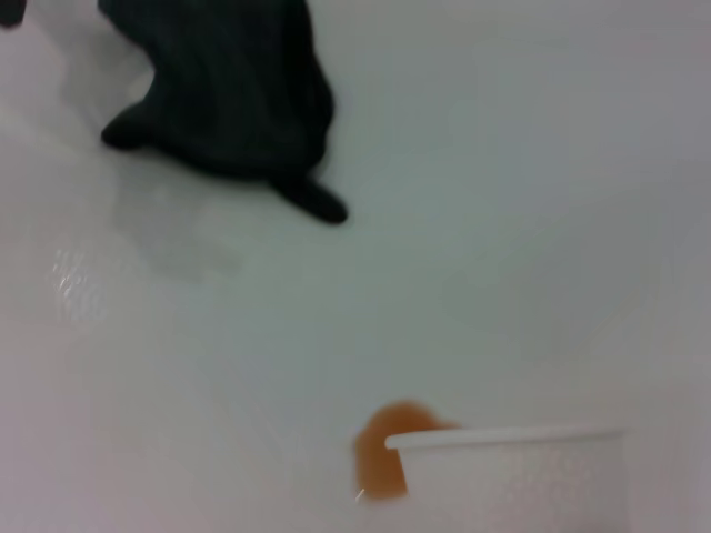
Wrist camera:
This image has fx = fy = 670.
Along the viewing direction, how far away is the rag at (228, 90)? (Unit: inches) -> 11.9 inches.
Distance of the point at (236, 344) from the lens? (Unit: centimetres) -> 27.3 centimetres.
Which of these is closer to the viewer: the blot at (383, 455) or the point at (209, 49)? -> The blot at (383, 455).
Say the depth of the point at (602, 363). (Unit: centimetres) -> 26.7 centimetres.
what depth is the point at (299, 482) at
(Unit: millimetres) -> 248 millimetres.
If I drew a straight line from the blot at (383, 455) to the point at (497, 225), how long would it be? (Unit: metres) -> 0.111 metres.
